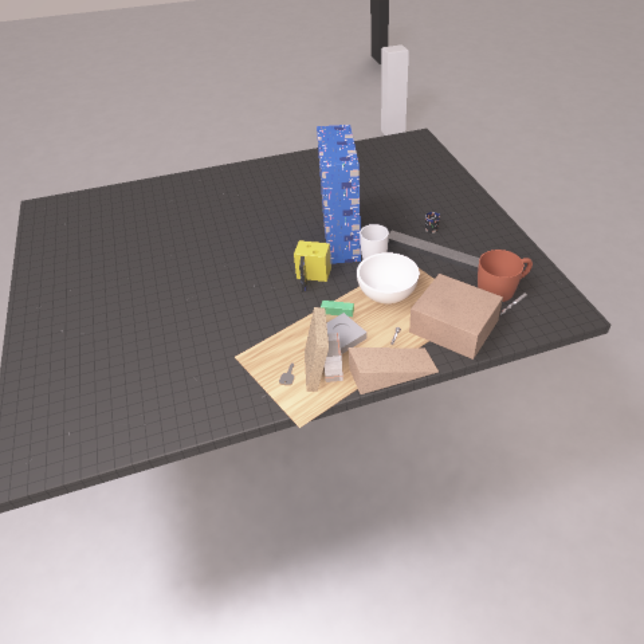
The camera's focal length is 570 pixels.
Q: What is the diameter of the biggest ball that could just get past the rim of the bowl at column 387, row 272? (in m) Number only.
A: 0.114
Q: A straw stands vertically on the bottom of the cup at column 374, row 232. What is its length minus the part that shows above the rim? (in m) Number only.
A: 0.086
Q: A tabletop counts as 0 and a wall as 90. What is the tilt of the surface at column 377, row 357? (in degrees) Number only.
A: 22
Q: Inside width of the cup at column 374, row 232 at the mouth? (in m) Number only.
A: 0.054
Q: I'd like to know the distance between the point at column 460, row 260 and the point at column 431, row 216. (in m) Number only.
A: 0.157
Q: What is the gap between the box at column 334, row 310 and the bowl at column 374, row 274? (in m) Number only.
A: 0.029
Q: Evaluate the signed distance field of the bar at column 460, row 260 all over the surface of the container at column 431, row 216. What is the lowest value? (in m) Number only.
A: 0.047
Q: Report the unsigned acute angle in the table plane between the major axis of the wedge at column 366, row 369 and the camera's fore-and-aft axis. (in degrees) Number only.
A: 77
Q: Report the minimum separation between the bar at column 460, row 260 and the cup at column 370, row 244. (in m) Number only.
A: 0.063
